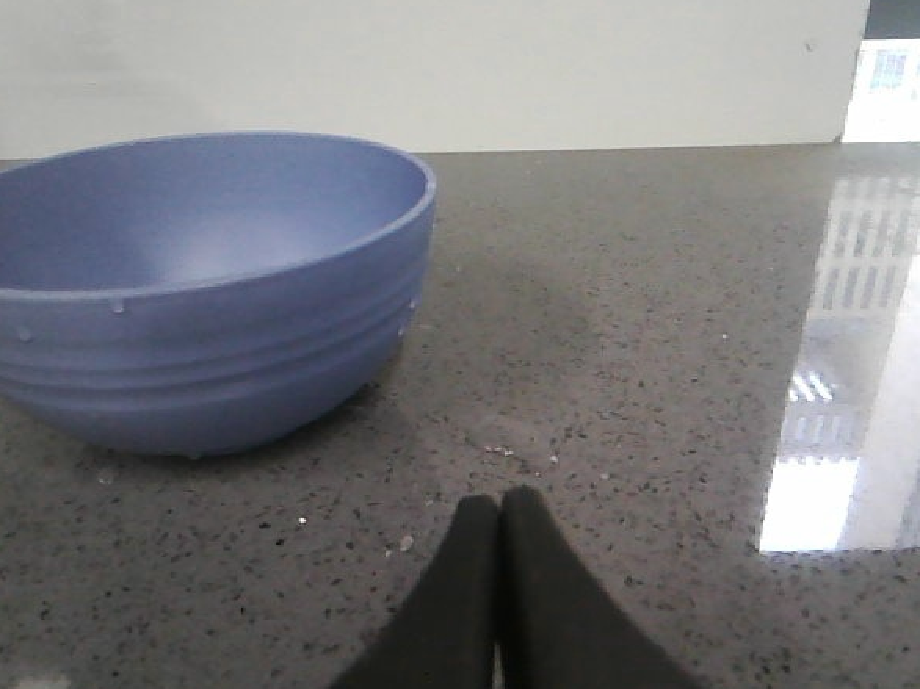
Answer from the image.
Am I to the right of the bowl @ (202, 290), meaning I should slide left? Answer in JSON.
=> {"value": true}
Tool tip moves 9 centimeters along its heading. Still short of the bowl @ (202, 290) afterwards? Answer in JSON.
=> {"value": false}
